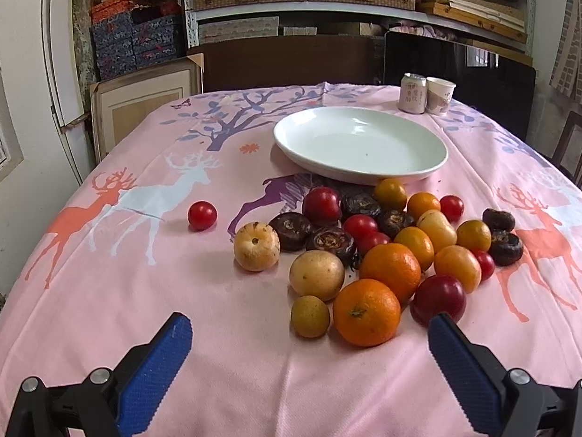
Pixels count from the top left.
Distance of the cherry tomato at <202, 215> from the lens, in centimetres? 27.6 cm
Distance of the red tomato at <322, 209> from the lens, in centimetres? 27.4 cm
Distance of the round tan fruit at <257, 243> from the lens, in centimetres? 23.3 cm
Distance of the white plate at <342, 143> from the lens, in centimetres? 43.3 cm
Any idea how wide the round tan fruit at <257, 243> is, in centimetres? 3.8 cm
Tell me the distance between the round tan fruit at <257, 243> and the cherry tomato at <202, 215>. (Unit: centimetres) 8.2 cm
